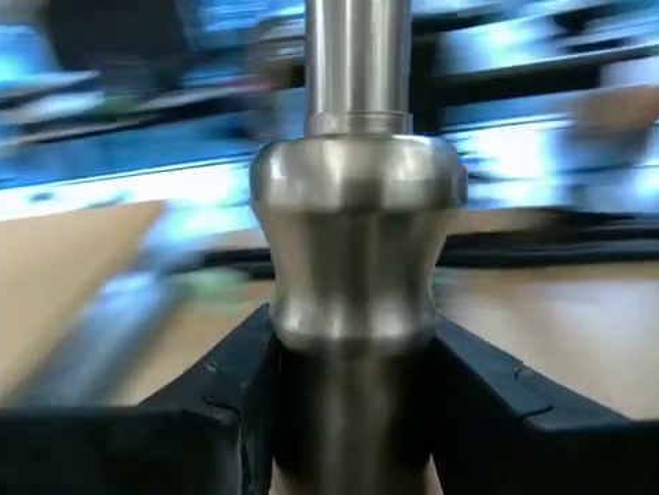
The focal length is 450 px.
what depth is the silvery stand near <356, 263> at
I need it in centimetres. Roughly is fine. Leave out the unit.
8
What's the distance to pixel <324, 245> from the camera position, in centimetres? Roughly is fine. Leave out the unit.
8
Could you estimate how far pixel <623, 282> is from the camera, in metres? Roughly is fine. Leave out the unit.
0.63
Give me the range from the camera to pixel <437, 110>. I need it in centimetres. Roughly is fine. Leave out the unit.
87
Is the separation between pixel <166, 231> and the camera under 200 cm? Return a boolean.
True
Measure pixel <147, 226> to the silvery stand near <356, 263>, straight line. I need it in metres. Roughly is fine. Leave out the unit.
0.89
